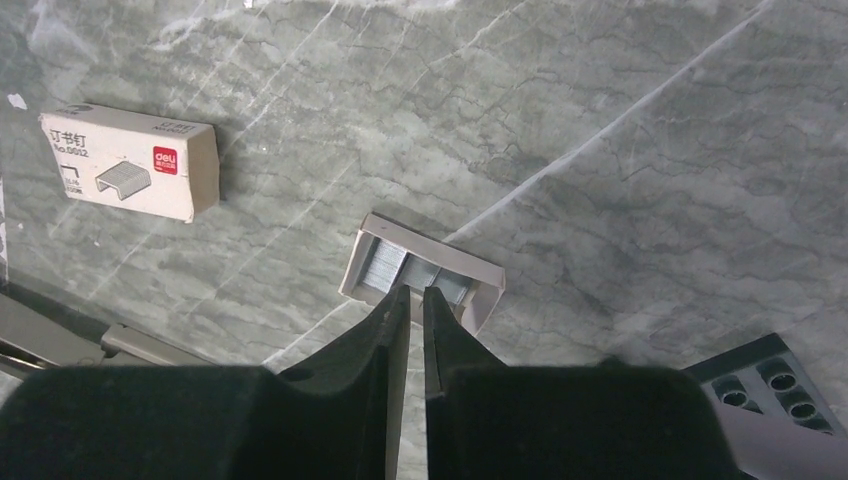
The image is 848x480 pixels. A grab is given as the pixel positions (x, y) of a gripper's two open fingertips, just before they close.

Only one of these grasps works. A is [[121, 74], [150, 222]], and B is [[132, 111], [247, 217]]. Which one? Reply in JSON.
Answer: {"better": "A", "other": "finger_hits_object"}

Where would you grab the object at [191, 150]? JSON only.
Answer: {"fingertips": [[133, 82], [161, 221]]}

